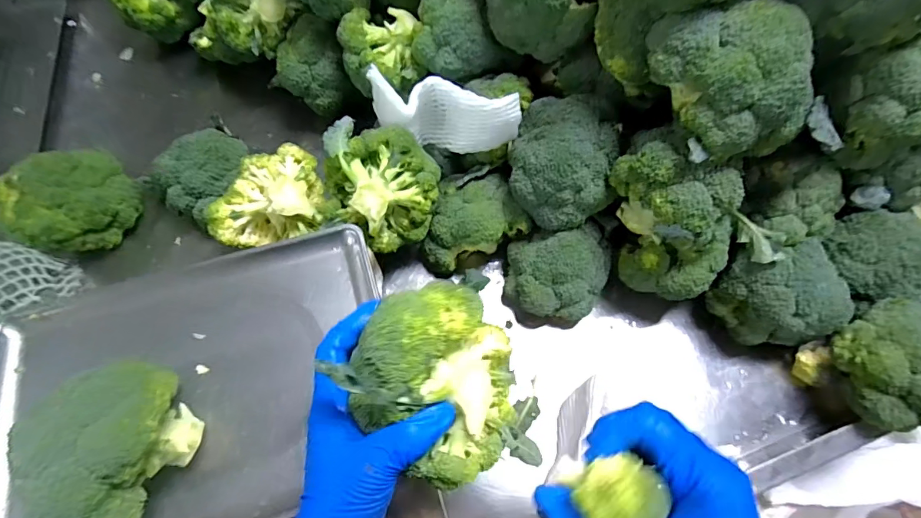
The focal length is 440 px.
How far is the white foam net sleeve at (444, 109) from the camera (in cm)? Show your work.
Edges: (372, 99), (518, 129)
Actual size: about 16.4 cm
Apparent size = sqrt((518 - 372)^2 + (129 - 99)^2) = 149 px
Distance = focal length * actual size / apparent size = 440 * 16.4 / 149 = 48.4 cm
